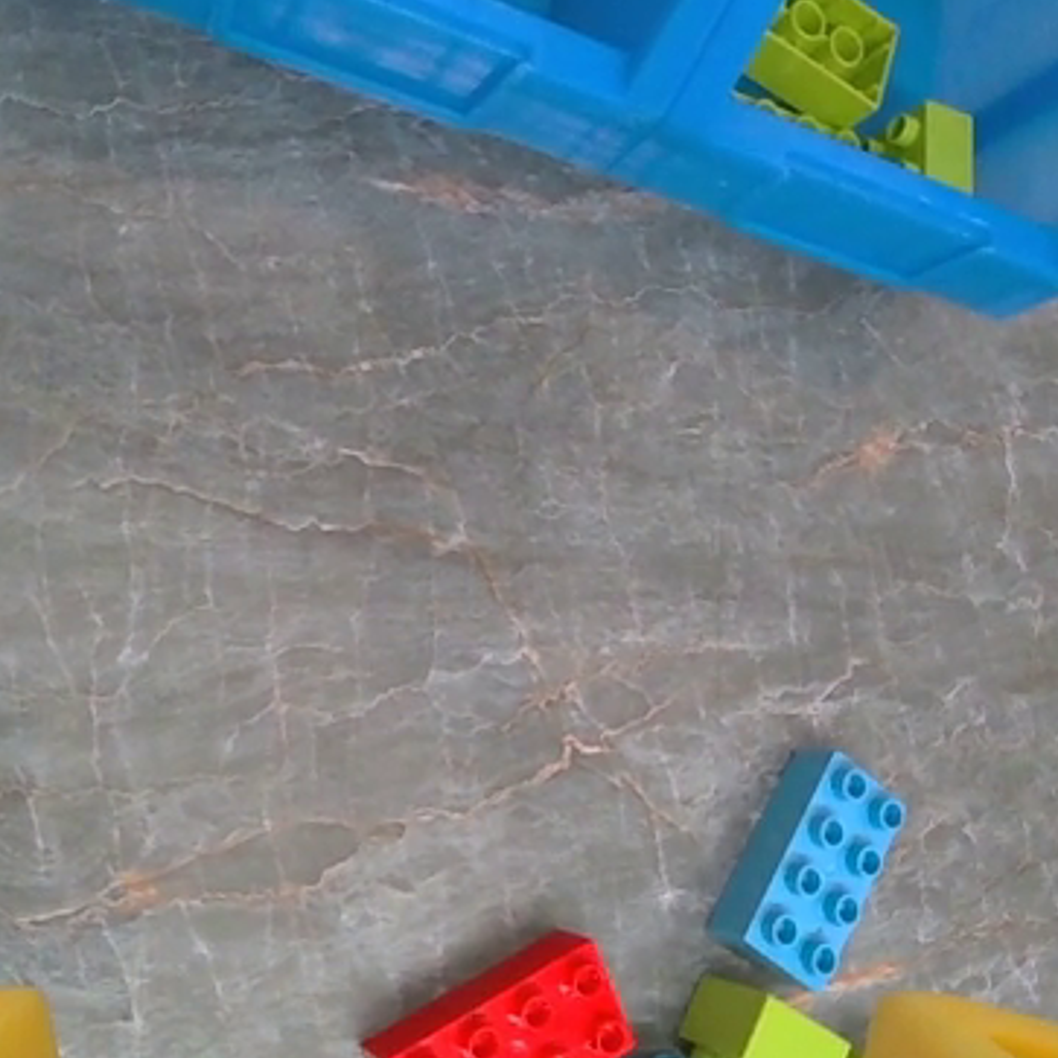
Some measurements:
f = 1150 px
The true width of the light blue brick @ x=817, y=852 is 3.6 centimetres.
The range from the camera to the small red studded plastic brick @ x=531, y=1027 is 28.7 centimetres.
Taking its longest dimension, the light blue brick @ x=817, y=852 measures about 6.5 centimetres.
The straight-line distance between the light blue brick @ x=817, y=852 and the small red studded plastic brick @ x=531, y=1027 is 10.3 centimetres.
